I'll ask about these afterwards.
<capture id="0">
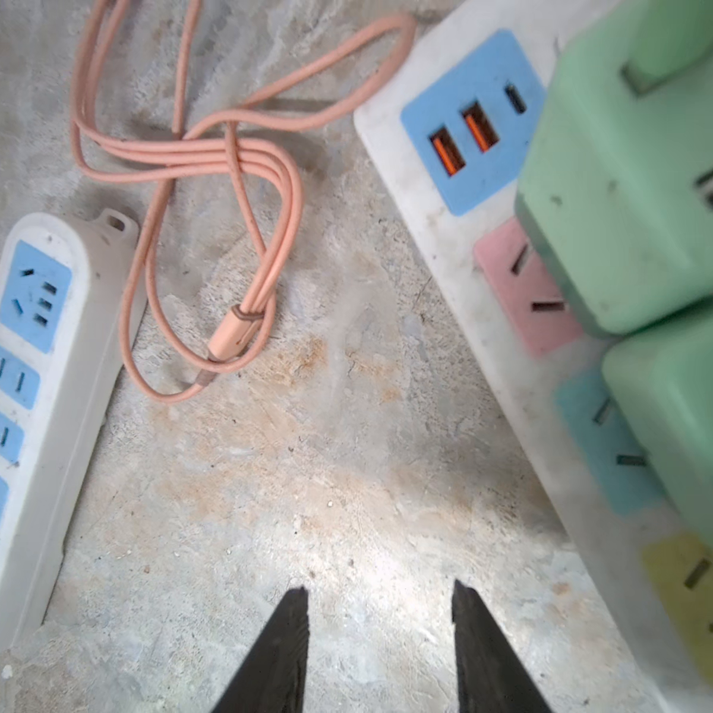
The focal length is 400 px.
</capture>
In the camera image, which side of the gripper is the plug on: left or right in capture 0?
right

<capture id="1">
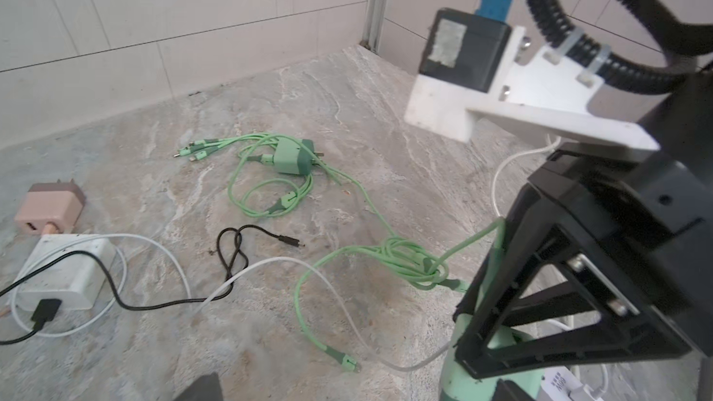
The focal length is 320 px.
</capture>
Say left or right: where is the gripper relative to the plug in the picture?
left

